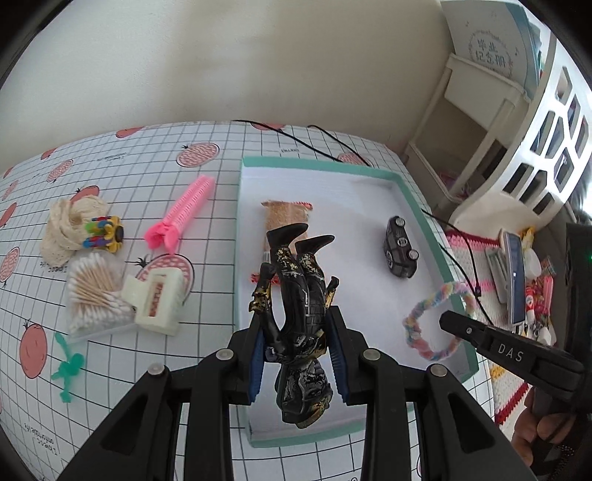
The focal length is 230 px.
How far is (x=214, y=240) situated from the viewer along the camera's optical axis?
8.79 inches

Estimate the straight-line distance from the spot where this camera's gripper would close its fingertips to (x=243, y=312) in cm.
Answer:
7.0

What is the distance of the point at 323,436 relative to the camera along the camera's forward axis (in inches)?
4.69

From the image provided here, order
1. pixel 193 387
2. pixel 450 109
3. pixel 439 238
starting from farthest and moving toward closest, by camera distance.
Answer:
pixel 450 109 > pixel 439 238 > pixel 193 387

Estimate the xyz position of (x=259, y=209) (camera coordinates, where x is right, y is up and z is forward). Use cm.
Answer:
(-4.0, 5.1, 25.1)

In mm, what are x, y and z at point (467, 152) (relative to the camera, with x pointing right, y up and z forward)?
(495, 292, 465)

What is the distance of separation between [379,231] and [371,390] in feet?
0.760

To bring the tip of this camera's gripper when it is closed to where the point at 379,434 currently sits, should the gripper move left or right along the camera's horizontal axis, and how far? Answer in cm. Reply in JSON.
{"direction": "right", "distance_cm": 2.2}

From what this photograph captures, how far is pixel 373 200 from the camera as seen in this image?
299mm

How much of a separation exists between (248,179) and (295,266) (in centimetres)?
20.4

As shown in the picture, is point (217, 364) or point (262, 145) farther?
point (262, 145)

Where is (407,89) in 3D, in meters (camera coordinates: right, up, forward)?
(0.258, 0.377, 0.369)

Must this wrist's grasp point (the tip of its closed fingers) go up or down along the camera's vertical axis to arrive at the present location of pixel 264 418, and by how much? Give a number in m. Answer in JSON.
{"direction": "down", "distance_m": 0.092}

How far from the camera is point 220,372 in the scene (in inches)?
2.63

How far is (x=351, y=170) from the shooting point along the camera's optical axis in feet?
0.973

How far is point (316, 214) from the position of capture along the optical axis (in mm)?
262

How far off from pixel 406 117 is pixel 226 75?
42.3 centimetres

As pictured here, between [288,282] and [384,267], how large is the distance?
0.170m

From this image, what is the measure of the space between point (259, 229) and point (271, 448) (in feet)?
0.679

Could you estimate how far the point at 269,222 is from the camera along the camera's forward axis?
21.4 cm

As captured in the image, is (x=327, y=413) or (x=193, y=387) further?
(x=327, y=413)

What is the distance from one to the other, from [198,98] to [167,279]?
0.427 meters

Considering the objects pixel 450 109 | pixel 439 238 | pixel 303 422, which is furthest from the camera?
pixel 450 109

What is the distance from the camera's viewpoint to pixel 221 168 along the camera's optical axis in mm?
288

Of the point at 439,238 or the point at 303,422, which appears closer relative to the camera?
the point at 303,422

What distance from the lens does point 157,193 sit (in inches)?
9.58

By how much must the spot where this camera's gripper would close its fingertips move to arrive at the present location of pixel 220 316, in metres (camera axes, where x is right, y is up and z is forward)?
(-0.064, -0.018, 0.052)
